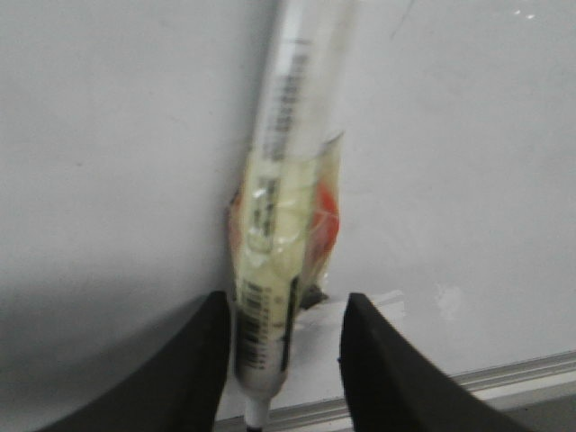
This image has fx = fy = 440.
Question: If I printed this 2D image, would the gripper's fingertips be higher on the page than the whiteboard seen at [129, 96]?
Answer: No.

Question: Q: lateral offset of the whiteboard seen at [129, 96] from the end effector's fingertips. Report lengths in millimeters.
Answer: 35 millimetres left, roughly.

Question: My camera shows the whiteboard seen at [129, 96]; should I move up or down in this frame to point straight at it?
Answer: Shift up, then it points at the whiteboard seen at [129, 96].

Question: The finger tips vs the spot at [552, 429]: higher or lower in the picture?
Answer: The finger tips are higher in the picture.

